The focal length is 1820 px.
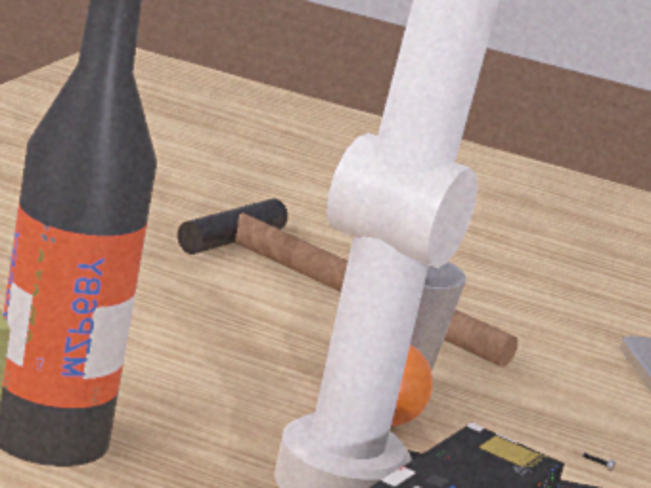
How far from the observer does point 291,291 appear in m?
1.399

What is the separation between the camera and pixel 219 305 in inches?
53.04

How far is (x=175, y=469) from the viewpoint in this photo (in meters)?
1.101

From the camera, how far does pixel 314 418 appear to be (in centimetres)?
109.5

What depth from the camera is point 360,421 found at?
1075mm

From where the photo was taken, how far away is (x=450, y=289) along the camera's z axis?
1229 millimetres

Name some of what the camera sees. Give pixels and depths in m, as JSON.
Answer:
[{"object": "bottle", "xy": [79, 238], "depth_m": 1.021}, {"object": "hammer", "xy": [320, 266], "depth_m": 1.410}]

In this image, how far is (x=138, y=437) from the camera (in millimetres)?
1130

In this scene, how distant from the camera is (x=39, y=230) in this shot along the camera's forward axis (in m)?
1.026

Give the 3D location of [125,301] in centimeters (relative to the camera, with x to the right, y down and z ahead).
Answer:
(-11.6, 3.3, 105.6)

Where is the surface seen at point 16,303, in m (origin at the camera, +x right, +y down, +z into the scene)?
(-0.179, 0.034, 1.049)
